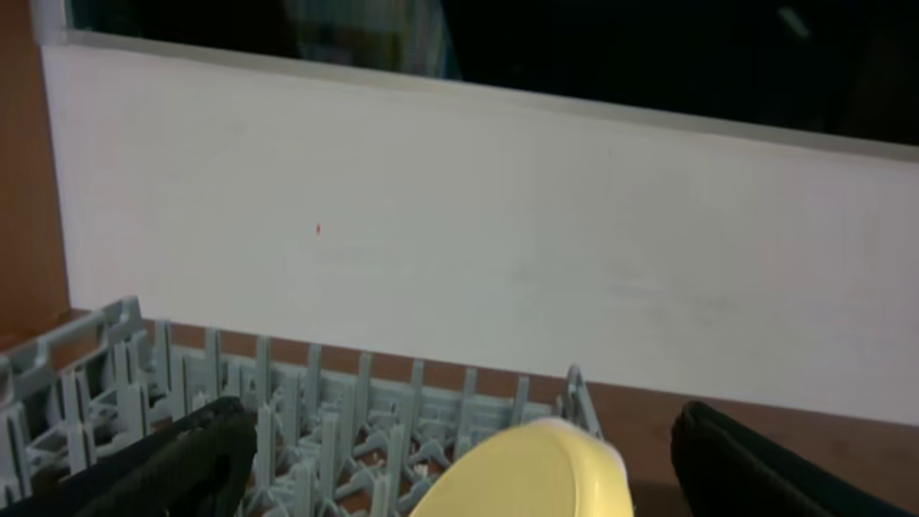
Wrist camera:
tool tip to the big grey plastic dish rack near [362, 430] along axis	0.281 meters
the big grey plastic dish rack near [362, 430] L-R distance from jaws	left by 0.103 meters
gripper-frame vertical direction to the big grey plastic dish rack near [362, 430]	down
